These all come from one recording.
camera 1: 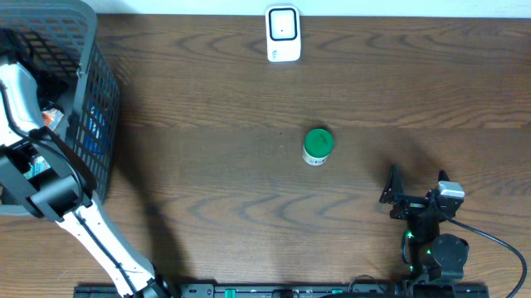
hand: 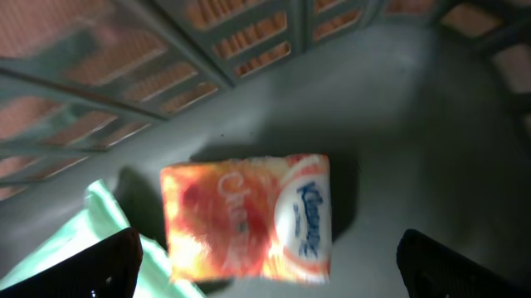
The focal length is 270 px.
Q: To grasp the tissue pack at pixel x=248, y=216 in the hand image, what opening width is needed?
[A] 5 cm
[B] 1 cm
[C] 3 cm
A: A
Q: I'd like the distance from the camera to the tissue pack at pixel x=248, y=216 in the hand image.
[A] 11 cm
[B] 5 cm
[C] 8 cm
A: A
